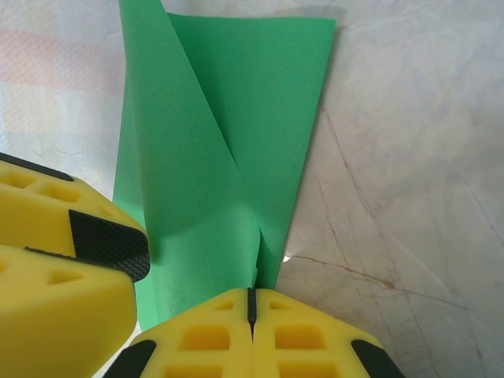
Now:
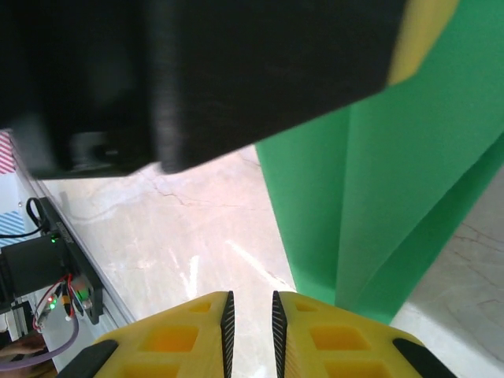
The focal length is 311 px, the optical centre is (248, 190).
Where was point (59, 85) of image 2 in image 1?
out of view
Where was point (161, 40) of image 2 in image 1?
out of view
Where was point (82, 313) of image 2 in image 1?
out of view
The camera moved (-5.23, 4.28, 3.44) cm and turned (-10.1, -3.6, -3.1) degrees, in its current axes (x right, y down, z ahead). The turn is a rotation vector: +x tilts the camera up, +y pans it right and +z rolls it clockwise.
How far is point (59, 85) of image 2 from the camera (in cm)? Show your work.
Match in image 1: out of view, so can't triangulate
Estimated depth ≈ 4.2 cm
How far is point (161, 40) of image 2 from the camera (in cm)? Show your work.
Match in image 1: out of view, so can't triangulate
Estimated depth ≈ 3.6 cm
